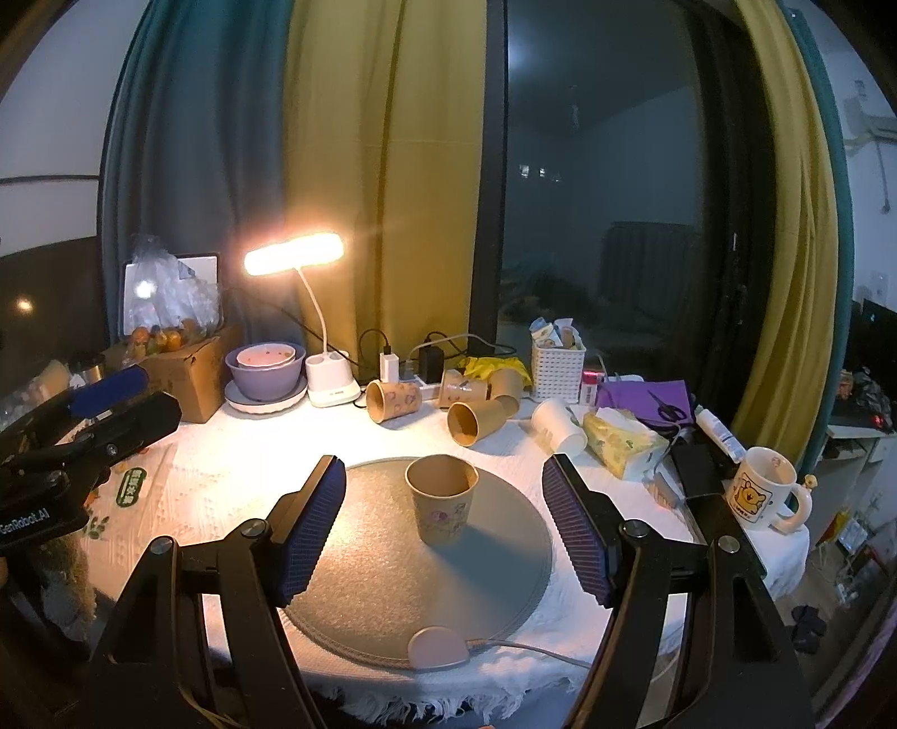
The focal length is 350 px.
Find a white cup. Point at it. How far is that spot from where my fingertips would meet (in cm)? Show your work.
Where the fingertips would meet: pixel (449, 464), depth ≈ 12.9 cm
White cup: pixel (555, 427), depth ≈ 49.4 cm
Forward = object depth − fingertip depth = 49.4 − 12.9 = 36.5 cm
Right of the fingertips ≈ 16.3 cm
Down from the fingertips ≈ 5.0 cm
Distance = √(forward² + right² + down²) = √(36.5² + 16.3² + 5.0²) = 40.3 cm
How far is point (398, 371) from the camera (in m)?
0.698
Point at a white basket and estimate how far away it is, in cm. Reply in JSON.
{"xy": [558, 370], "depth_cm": 64.2}
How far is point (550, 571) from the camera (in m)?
0.306
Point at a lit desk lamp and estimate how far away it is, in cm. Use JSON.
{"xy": [328, 387], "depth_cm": 65.1}
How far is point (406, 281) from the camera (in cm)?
65.7
